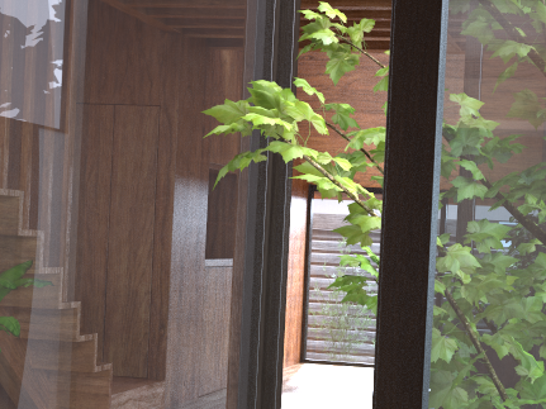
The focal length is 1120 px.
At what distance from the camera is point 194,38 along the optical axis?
109 inches

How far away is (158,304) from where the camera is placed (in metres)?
2.61

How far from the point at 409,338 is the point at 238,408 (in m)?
2.16

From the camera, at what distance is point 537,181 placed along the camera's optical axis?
105 centimetres

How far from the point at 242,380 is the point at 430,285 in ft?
7.13

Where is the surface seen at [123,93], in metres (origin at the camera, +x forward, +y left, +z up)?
(2.40, 0.31, 0.23)

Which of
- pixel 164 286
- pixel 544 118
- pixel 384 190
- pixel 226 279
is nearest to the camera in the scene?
pixel 544 118

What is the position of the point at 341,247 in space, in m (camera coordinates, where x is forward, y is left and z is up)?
(9.76, -0.59, -0.37)

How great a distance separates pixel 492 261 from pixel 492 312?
49 mm

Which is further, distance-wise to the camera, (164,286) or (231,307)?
(231,307)

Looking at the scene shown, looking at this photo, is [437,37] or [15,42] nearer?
[437,37]

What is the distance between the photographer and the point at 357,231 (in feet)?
5.96

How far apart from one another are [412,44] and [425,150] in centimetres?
10

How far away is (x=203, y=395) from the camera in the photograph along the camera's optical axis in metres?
2.90

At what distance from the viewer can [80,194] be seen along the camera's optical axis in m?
2.23

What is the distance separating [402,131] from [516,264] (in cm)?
17

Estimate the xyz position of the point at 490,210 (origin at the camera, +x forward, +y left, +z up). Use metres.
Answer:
(1.06, -0.21, -0.01)

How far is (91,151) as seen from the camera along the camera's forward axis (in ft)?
7.44

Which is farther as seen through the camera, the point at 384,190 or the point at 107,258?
the point at 107,258

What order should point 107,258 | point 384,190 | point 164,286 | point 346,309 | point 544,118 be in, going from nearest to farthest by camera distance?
point 544,118 → point 384,190 → point 107,258 → point 164,286 → point 346,309

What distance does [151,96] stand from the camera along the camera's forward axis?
2.53 metres

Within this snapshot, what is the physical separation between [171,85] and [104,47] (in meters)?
0.35

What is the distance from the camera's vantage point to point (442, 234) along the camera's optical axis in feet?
3.53
